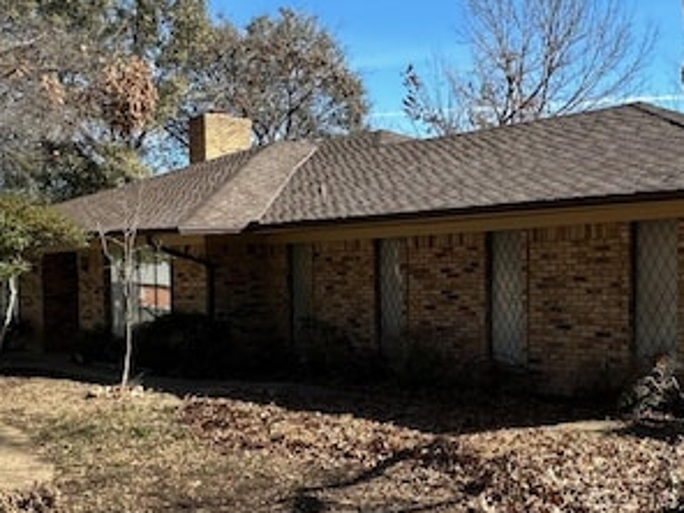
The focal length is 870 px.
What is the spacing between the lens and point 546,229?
35.2ft

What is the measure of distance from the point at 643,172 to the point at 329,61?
22.0 metres

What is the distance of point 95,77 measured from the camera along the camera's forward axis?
22804mm

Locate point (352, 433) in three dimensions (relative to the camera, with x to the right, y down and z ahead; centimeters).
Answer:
(11, 176, 855)

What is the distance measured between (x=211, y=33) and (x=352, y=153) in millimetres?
15682

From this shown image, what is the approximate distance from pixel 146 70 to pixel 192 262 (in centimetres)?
1434

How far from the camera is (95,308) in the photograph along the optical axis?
17.7m

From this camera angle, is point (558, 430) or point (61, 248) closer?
point (558, 430)

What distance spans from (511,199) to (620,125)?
293cm

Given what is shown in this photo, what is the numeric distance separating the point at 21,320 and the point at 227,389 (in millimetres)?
9247

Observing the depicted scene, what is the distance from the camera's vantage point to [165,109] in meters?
29.7

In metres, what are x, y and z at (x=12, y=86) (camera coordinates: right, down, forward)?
(-6.67, -3.42, 18.25)

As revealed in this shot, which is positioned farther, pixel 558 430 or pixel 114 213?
pixel 114 213

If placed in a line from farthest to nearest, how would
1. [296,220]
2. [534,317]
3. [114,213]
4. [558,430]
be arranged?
[114,213] → [296,220] → [534,317] → [558,430]

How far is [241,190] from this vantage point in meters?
16.0

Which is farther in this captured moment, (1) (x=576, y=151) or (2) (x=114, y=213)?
(2) (x=114, y=213)

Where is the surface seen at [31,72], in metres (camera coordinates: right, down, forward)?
(-6.48, -3.81, 18.80)

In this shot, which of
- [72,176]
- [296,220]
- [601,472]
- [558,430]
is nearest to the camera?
[601,472]

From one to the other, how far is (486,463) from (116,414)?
501cm

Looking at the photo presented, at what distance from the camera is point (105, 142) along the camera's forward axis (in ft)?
92.8

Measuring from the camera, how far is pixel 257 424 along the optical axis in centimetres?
923

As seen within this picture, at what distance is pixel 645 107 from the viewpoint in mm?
12750

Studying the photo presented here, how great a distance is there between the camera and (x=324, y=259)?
14.1 m
